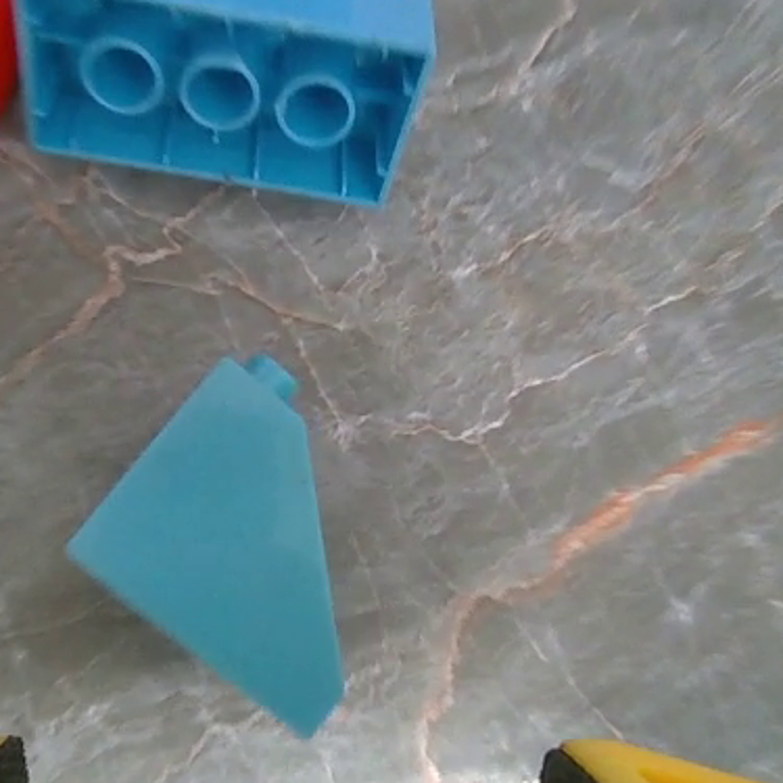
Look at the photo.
Toward the teal sloped brick at 211,546, does the light blue brick at 224,78 need to move up or down in the image?
A) up B) down
Answer:
B
Moving forward 0.2 m, would the gripper's fingertips go farther than the light blue brick at 224,78?
A) Yes B) No
Answer:
A
In this view, are the fingertips located to the left of the teal sloped brick at 211,546?
A) Yes B) No
Answer:
B
Would the fingertips end up short of the teal sloped brick at 211,546 if the gripper moved forward exactly 0.065 m?
A) Yes B) No
Answer:
B
